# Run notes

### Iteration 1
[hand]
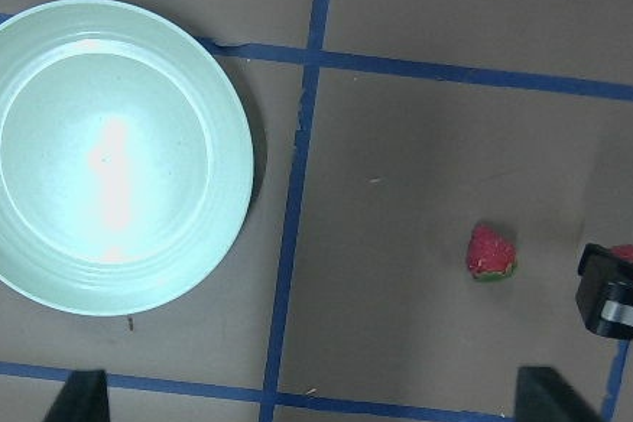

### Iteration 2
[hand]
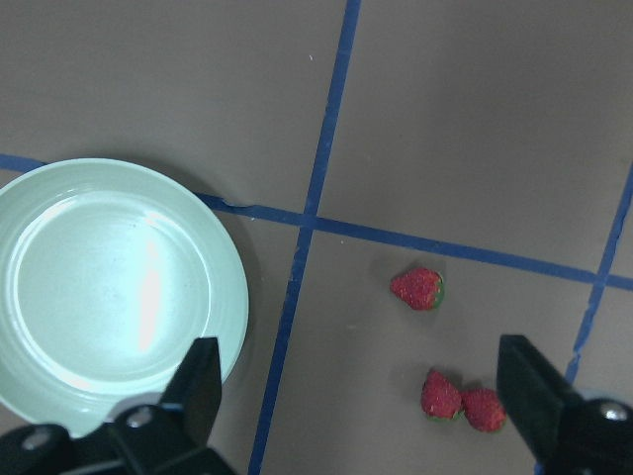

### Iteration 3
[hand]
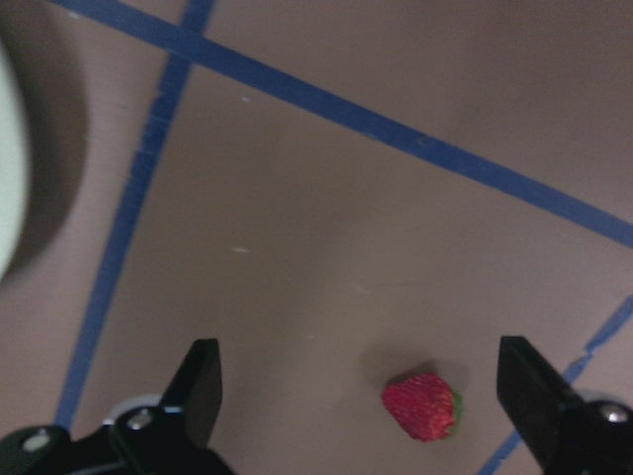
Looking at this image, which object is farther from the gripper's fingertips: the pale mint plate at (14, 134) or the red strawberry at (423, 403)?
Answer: the pale mint plate
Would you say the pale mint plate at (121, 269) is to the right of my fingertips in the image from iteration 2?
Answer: nope
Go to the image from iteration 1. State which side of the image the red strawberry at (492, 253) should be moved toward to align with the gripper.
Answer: left
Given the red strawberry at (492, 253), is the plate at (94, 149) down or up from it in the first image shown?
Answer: up
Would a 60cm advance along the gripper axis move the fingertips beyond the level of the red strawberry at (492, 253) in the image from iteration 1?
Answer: yep
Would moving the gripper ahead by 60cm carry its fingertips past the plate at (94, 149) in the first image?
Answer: yep
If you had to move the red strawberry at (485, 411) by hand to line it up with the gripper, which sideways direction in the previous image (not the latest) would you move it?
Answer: left
